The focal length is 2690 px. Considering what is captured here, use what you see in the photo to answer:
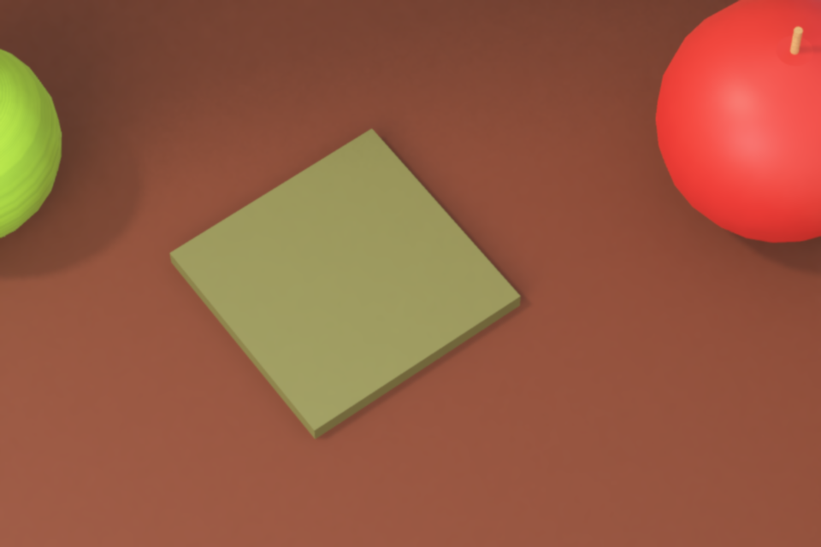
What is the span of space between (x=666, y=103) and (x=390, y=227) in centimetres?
9.5

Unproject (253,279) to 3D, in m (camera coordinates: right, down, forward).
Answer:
(-0.048, 0.002, 0.828)

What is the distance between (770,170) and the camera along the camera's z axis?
788mm

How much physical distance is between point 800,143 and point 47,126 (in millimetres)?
226

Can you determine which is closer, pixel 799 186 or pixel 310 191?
pixel 799 186

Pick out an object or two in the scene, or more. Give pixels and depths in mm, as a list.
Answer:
- tile (344, 282): 827 mm

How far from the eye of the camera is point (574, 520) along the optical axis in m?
0.791

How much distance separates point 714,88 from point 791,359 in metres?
0.089

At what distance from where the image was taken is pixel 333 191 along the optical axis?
84.5 cm

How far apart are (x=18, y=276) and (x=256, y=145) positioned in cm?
8.7

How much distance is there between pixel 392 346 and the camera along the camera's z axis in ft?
2.676

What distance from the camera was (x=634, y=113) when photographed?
0.865 meters

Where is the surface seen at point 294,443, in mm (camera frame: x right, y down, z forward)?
(-35, 51, 805)

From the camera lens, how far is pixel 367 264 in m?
0.831

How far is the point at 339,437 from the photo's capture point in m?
0.806

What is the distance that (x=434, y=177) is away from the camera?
85.4 cm

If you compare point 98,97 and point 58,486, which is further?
point 98,97
